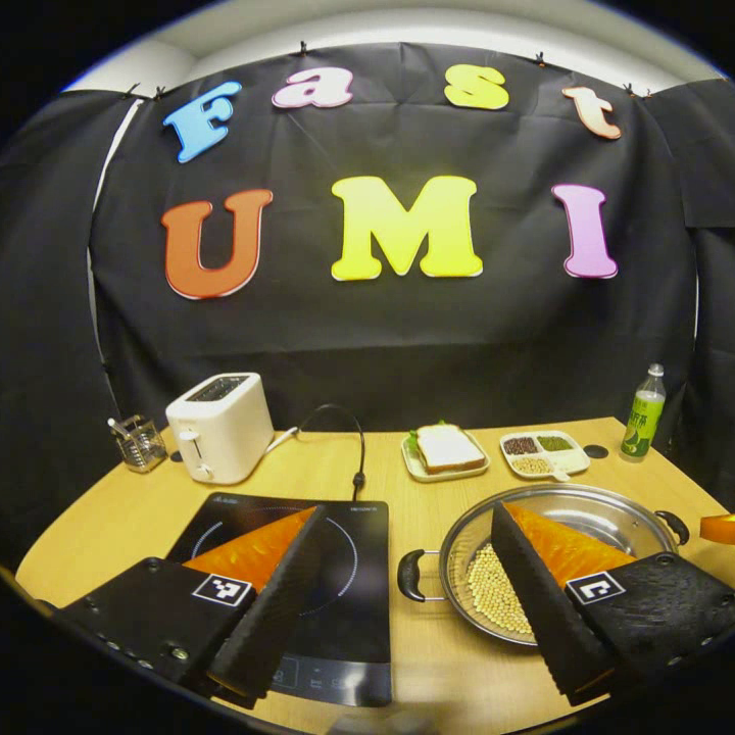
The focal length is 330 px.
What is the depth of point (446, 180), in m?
0.636
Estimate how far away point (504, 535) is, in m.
0.124
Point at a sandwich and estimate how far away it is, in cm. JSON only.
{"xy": [447, 452], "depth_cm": 52.8}
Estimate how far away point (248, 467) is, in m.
0.491
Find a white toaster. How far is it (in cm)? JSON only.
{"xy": [221, 422], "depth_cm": 43.1}
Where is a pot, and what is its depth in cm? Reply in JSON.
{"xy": [588, 508], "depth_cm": 31.9}
